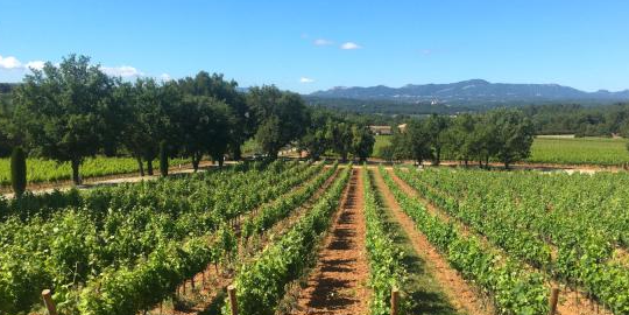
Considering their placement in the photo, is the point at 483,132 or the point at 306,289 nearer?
the point at 306,289

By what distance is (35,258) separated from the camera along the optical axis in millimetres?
9777

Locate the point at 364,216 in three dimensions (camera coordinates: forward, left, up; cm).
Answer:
(2429, -296, -350)

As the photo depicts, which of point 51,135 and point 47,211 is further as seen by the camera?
point 51,135

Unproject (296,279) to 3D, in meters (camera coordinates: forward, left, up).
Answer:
(12.69, 0.54, -3.75)

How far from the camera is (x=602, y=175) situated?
41.9 meters

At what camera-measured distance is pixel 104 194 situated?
26.0 metres

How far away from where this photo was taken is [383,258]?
10880 mm

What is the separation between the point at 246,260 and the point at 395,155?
60.8 m

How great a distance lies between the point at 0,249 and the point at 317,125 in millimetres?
69674

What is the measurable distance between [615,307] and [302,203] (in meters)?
20.1

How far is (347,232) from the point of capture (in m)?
20.3

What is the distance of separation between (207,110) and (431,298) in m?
43.7

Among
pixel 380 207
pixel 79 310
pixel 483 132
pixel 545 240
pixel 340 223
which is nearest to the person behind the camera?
pixel 79 310

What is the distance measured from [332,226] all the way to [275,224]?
117 inches

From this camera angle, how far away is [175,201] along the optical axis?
80.3ft

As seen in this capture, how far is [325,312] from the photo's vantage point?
34.9ft

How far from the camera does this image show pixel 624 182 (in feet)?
116

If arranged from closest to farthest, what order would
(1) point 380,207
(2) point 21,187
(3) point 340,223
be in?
(3) point 340,223, (1) point 380,207, (2) point 21,187

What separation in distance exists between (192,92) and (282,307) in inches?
2540

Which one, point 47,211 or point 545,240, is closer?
point 545,240

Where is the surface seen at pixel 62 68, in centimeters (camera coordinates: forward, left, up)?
(3980, 2342, 829)

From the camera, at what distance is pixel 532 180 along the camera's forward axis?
38369 mm
